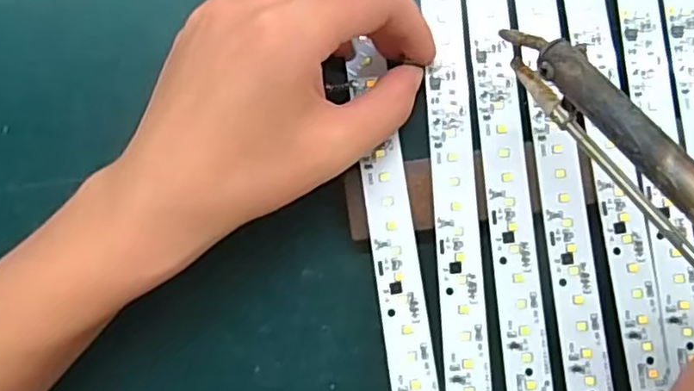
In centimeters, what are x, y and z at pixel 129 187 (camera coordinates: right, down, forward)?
(-6.9, -0.4, 22.5)

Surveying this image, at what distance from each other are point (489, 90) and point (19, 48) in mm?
209

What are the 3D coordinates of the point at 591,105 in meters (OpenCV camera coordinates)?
(0.072, -0.026, 0.174)

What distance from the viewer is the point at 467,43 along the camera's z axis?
10.09 inches

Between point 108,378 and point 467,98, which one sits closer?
point 467,98

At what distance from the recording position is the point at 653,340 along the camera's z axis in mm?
234

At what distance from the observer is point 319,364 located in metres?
0.286

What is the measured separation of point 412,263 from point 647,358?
9.8 centimetres

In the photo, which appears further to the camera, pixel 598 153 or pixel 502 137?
pixel 502 137

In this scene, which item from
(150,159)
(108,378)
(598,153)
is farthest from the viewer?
(108,378)

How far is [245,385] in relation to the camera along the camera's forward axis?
291 millimetres

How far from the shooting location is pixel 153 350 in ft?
0.959

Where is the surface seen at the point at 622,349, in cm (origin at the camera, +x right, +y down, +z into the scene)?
(10.7, 6.0, 23.7)

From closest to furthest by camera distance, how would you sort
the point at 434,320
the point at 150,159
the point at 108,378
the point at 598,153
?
the point at 598,153, the point at 150,159, the point at 434,320, the point at 108,378

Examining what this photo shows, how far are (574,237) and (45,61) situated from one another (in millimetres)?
242

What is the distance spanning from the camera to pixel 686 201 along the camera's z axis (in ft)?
0.515

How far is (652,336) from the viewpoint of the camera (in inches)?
9.23

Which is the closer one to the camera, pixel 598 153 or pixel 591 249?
pixel 598 153

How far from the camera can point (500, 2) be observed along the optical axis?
25.5 cm

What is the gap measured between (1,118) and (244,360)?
0.492 ft

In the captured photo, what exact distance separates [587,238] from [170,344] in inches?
7.06

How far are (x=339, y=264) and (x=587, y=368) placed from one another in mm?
110

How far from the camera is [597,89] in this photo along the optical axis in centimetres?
17.4
